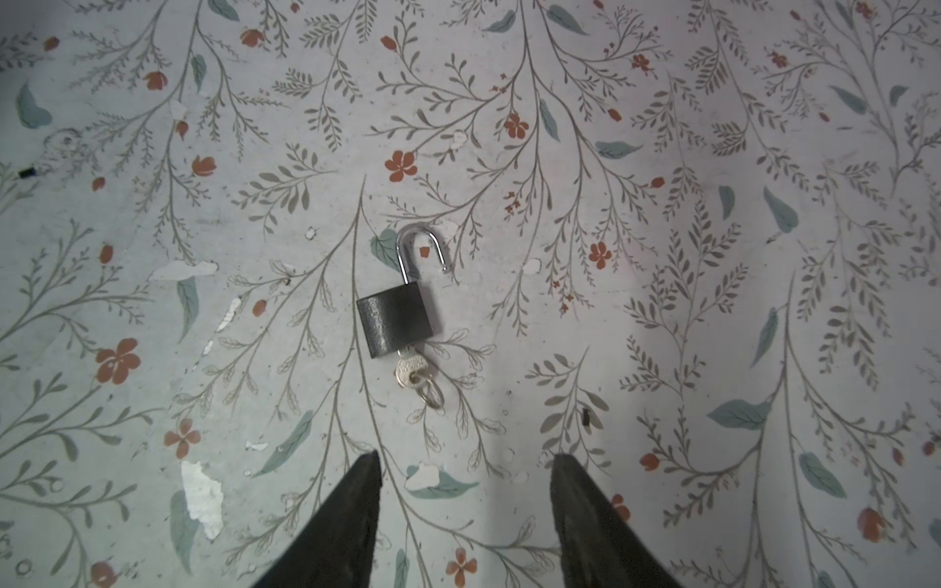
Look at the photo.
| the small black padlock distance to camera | 6 in |
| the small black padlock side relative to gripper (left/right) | left |
